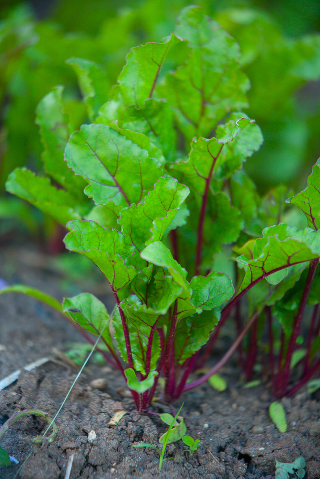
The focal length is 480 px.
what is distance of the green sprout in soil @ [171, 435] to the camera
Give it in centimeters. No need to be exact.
Approximately 28 cm.
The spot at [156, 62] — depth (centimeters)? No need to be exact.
Approximately 30 cm.
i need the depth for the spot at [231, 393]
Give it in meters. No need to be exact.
Approximately 0.35 m.
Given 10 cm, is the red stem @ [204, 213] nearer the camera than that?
No.
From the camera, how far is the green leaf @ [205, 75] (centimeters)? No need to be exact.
Approximately 33 cm.
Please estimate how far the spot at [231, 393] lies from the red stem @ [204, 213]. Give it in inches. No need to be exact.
Approximately 5 in.
